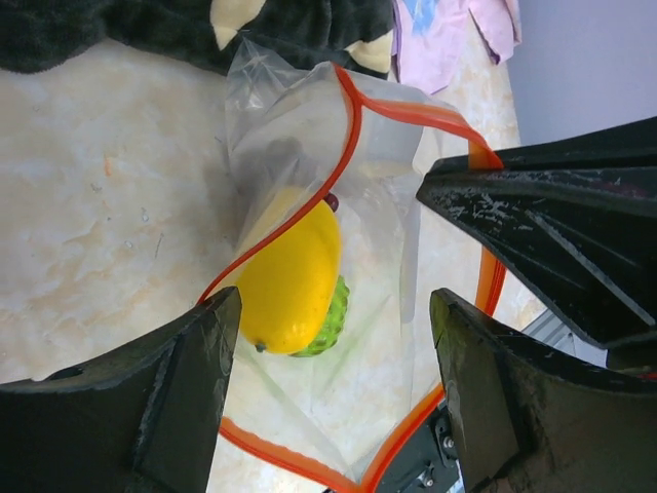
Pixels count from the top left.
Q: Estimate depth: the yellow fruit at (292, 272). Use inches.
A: Roughly 10 inches from the viewpoint.
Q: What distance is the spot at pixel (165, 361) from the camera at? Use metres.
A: Approximately 0.09 metres.
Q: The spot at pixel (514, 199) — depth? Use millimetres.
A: Depth: 118 millimetres.
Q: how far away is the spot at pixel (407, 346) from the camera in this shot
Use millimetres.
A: 478 millimetres, roughly.
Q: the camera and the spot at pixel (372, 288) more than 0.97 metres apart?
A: No.
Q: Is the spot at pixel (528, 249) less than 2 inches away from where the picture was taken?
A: No.
